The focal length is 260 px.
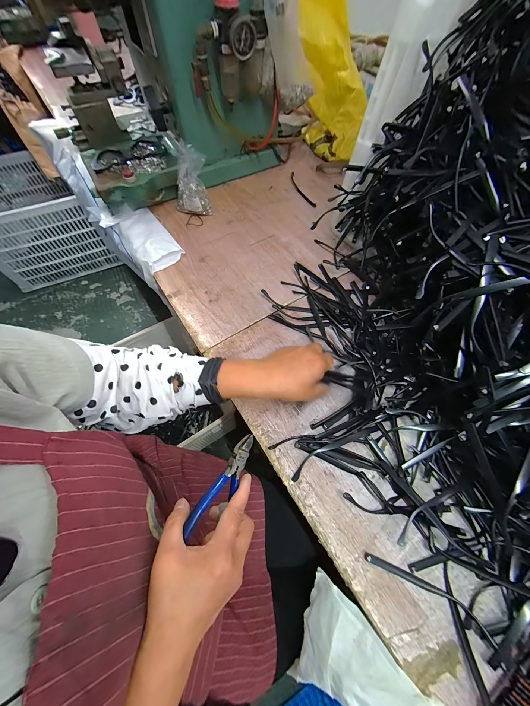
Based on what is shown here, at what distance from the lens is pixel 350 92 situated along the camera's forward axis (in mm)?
598

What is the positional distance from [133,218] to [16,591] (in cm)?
60.5

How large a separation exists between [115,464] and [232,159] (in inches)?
25.97

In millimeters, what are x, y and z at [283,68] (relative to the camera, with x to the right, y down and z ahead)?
(33, -493, 446)

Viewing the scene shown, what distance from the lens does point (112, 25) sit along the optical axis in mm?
1061

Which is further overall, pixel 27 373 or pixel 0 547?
pixel 27 373

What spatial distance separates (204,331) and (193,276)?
124 millimetres

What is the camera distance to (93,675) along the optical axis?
16.0 centimetres

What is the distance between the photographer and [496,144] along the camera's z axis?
298 mm

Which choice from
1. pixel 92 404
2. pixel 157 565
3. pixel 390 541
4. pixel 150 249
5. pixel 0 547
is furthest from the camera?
pixel 150 249

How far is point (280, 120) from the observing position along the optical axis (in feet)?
2.460

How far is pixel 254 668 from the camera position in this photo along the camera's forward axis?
34.9cm

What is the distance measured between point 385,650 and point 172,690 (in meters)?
0.220

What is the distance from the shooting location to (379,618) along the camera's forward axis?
10.86 inches

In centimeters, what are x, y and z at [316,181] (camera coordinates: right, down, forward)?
(12.6, -42.2, 63.2)

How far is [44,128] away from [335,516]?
1.130 meters

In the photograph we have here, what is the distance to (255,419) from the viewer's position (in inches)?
14.42

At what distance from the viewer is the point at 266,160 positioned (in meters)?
0.631

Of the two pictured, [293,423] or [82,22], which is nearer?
[293,423]

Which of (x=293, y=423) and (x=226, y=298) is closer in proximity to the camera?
(x=293, y=423)

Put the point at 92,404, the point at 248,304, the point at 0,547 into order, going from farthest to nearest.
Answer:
1. the point at 248,304
2. the point at 92,404
3. the point at 0,547

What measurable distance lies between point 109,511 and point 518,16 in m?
0.646

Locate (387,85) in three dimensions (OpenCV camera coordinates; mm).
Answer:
(163, -357, 343)
